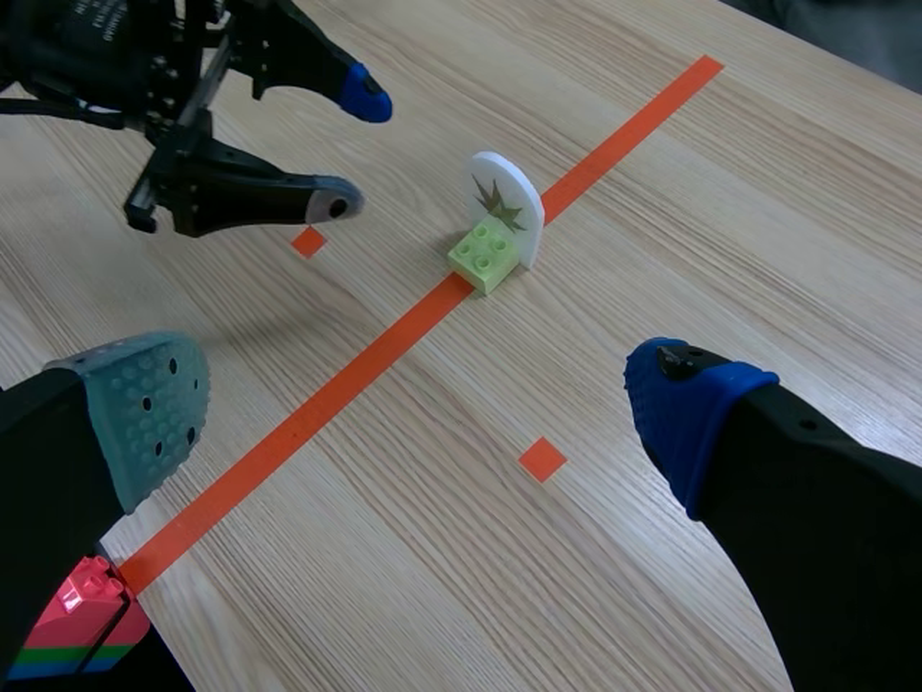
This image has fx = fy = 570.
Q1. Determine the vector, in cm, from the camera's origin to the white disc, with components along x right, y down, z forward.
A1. (1.6, -8.8, 31.7)

